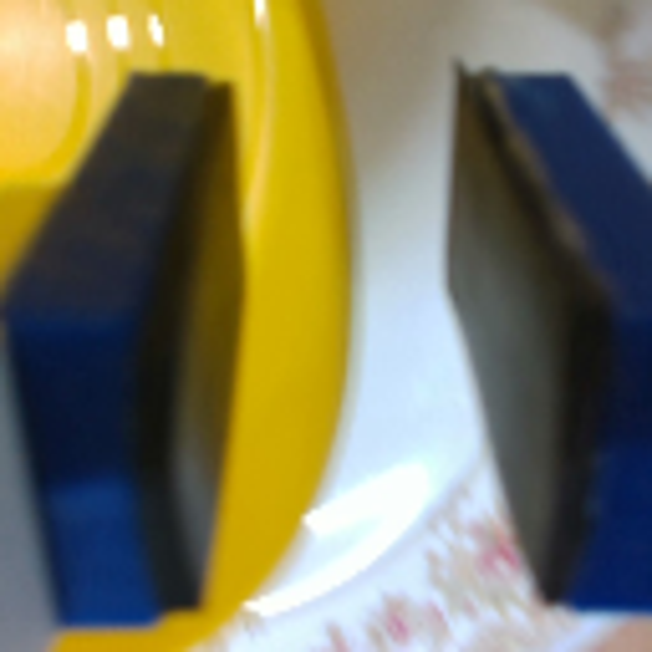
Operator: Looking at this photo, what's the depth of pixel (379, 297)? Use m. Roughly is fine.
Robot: 0.14 m.
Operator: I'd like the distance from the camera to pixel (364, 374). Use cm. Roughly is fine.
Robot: About 14 cm.
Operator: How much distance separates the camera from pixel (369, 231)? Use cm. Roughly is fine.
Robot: It's 13 cm away.
